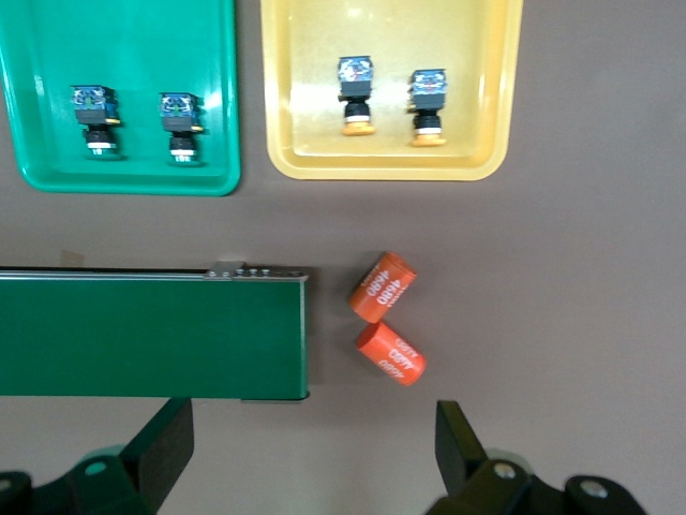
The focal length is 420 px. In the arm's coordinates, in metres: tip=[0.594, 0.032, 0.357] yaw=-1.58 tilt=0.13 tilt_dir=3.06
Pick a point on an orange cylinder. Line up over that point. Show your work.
Orange cylinder: pixel (391, 274)
Going straight down, the gripper lands at: (336, 235)
Error right in the picture ≈ 0.065 m
Error up in the picture ≈ -0.040 m
Picture right, in the arm's axes = (cos(yaw), sin(yaw)) = (cos(-1.58), sin(-1.58)) = (-0.009, -1.000)
Picture up, in the arm's axes = (-sin(yaw), cos(yaw)) = (1.000, -0.009)
Move = error right × picture right + error up × picture up = 0.065 × (-0.009, -1.000) + (-0.040) × (1.000, -0.009) = (-0.041, -0.065) m
Goal = tip + move = (0.594, 0.032) + (-0.041, -0.065) = (0.553, -0.033) m
Distance to move = √((-0.041)² + (-0.065)²) = 0.077 m
Lined up already (within 0.02 m)? 0.077 ≥ 0.02, so no
